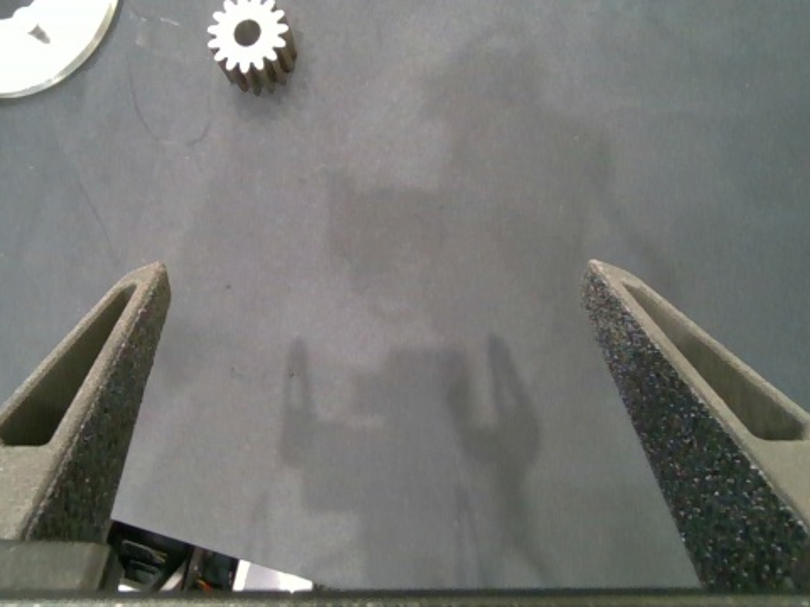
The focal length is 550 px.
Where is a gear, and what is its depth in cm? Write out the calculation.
Location: (252, 42)
Opposite edges: (215, 57), (289, 30)
Apparent size = √((289 - 215)² + (57 - 30)²) = 79 px
Physical size ≈ 4.0 cm
Depth = focal length × physical size / apparent size = 550 × 4.0 / 79 = 27.8 cm
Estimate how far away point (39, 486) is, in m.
0.07
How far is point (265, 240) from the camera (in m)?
0.30
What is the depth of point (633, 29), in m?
0.28
